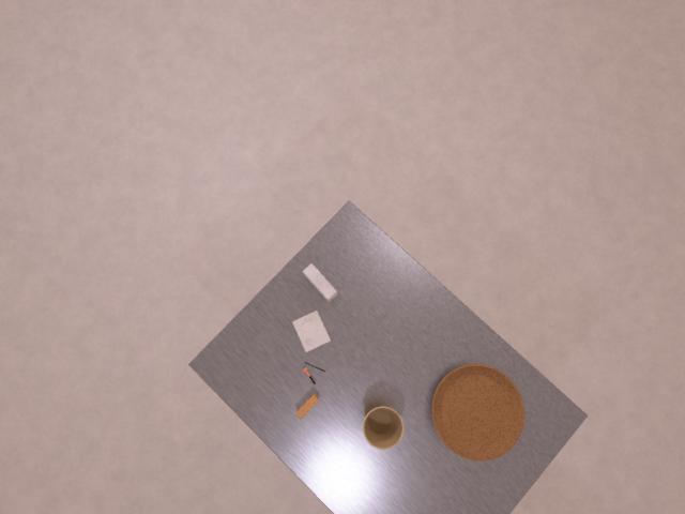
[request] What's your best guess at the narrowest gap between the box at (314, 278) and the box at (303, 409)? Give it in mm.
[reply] 209 millimetres
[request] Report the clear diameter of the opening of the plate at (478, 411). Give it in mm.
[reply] 197 millimetres
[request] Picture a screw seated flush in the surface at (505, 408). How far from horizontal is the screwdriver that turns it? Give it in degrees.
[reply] 88 deg
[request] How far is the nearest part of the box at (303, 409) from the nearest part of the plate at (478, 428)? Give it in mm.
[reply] 251 millimetres
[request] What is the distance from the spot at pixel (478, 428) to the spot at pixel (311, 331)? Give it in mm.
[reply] 434 millimetres
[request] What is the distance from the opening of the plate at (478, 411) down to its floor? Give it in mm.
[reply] 16 millimetres
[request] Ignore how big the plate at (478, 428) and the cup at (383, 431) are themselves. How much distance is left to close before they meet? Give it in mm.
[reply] 82 millimetres
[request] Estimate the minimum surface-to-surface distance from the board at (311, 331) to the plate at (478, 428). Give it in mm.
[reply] 260 millimetres
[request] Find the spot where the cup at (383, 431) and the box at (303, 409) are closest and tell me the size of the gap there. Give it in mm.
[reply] 109 millimetres
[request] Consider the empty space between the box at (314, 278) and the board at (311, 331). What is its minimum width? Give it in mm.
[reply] 33 millimetres
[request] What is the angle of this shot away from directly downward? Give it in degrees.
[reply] 11 deg
